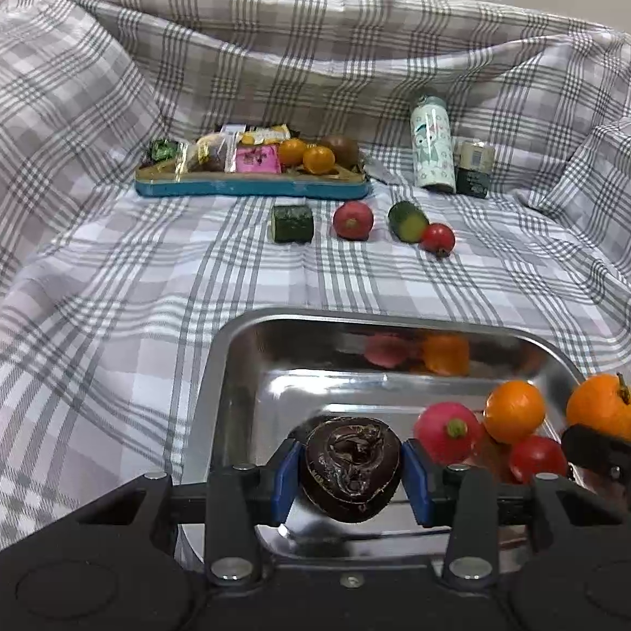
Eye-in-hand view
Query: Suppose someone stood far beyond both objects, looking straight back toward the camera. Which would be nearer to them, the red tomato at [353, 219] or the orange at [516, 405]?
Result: the red tomato
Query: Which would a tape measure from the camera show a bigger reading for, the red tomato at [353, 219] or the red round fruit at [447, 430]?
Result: the red tomato
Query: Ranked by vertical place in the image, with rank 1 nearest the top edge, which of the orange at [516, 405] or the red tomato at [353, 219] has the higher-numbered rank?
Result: the orange
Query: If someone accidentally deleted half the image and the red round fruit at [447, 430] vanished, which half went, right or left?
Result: right
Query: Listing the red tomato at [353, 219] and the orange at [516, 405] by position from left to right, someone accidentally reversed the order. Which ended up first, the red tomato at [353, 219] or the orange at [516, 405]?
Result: the orange
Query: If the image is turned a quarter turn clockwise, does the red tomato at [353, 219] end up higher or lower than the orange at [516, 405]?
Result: higher
